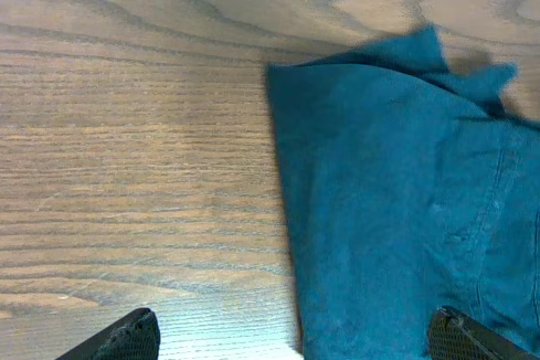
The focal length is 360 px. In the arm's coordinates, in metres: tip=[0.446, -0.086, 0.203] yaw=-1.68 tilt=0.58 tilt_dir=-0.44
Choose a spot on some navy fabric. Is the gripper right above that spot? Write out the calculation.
Navy fabric: pixel (429, 180)
Spot straight below the gripper: (242, 260)
Offset right in the picture ≈ 0.169 m
Offset up in the picture ≈ 0.073 m
Picture right, in the arm's axes = (cos(yaw), sin(yaw)) = (cos(-1.68), sin(-1.68)) = (-0.109, -0.994)
Picture up, in the arm's axes = (-sin(yaw), cos(yaw)) = (0.994, -0.109)
Move = offset right * picture right + offset up * picture up = 0.169 * (-0.109, -0.994) + 0.073 * (0.994, -0.109) = (0.054, -0.176) m
Goal = tip + move = (0.446, -0.086) + (0.054, -0.176) = (0.500, -0.262) m
Length of the move = sqrt(0.054^2 + (-0.176)^2) = 0.184 m
Lined up (within 0.02 m)? 0.184 >= 0.02, so no
